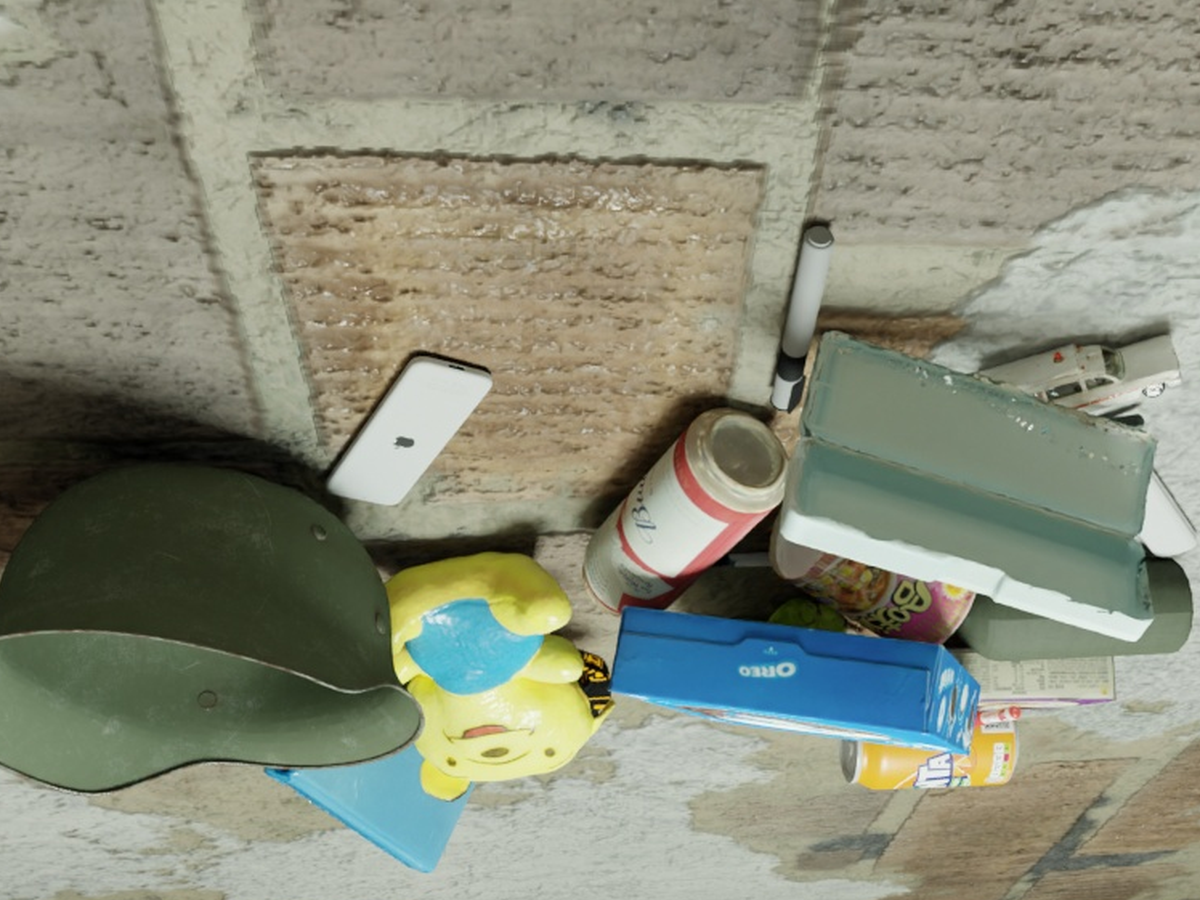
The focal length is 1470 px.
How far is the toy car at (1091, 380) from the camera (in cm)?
82.0
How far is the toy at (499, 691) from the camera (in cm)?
99.9
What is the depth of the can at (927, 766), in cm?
125.7
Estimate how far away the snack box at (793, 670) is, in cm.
95.4
